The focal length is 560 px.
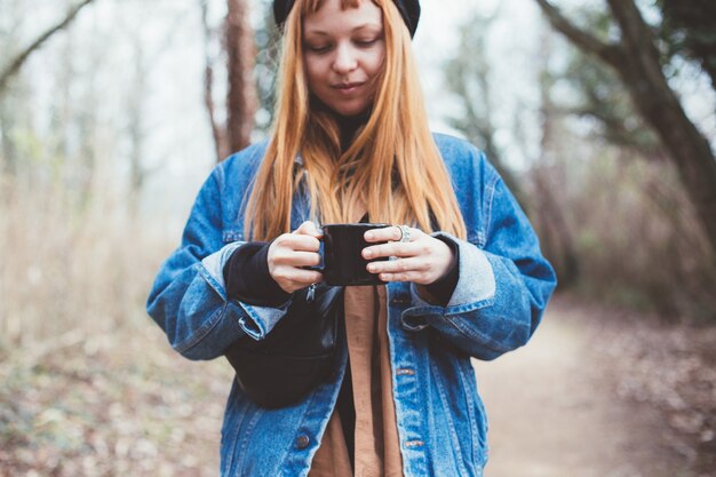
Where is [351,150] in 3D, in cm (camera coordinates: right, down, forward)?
(-2, -21, 135)

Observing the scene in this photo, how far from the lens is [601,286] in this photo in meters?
10.7

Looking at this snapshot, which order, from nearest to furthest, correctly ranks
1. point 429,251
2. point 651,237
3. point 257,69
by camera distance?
point 429,251, point 257,69, point 651,237

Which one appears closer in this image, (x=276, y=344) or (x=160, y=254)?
(x=276, y=344)

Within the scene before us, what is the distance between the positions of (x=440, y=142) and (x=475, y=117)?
15.0m

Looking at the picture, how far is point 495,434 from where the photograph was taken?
16.1 feet

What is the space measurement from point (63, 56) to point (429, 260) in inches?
412

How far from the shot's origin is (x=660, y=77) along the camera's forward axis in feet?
13.4

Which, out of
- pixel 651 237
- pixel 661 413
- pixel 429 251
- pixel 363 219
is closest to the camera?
pixel 429 251

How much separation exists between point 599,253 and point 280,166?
1043 centimetres

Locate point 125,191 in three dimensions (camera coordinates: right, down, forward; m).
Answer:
(-2.67, -0.54, 6.43)

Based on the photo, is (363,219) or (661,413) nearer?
(363,219)

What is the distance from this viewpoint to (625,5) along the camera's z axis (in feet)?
13.4

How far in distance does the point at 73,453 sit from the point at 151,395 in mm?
1399

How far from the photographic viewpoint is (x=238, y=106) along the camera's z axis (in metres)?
3.24

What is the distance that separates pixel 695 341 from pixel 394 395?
7.12m

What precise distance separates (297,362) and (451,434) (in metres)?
0.37

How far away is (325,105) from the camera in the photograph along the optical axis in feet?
4.70

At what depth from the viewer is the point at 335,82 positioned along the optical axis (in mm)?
1354

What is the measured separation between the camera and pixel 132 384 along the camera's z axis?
4988 mm

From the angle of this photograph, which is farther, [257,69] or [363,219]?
[257,69]

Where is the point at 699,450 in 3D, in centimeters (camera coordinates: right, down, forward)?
(250, 155, 411)

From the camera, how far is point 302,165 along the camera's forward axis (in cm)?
136
